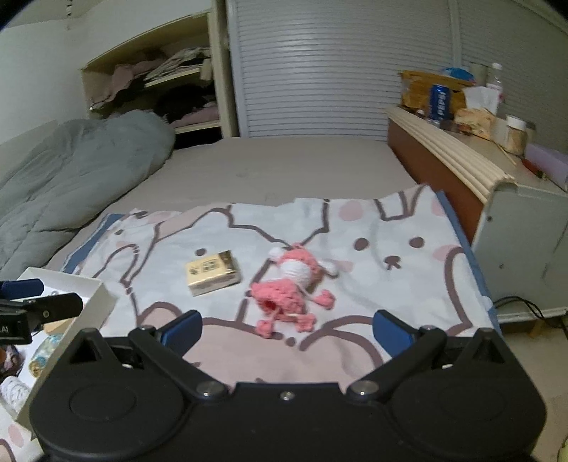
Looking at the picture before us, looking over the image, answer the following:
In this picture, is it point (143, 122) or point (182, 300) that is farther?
point (143, 122)

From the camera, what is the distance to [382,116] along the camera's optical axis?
2.973 ft

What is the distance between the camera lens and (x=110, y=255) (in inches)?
18.04

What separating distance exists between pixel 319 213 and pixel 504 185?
313 mm

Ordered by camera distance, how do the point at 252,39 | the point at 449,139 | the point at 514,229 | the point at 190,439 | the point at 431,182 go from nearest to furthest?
the point at 190,439 < the point at 514,229 < the point at 449,139 < the point at 431,182 < the point at 252,39

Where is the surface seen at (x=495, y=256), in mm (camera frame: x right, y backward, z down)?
(298, -300, 14)

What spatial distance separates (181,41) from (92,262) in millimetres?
1293

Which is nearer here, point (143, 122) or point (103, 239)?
point (103, 239)

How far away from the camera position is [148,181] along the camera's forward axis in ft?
2.657

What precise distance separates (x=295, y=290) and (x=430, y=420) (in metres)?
0.255

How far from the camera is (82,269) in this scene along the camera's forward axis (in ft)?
1.353

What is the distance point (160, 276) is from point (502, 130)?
2.407ft

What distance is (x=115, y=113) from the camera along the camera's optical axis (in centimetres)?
101.5

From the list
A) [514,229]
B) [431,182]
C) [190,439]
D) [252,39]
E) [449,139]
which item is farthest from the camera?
[252,39]

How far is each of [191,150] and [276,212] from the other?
0.699m

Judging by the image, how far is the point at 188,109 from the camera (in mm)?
1095

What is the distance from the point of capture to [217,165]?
2.660 feet

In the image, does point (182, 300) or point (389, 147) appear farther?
point (389, 147)

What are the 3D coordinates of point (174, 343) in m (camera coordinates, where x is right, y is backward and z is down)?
(-0.048, -0.097, 0.040)

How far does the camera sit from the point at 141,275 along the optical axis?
394 millimetres

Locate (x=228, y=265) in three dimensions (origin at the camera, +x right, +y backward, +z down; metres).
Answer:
(-0.086, -0.363, 0.025)

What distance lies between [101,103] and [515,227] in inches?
62.48

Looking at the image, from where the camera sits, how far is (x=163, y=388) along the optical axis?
51 millimetres
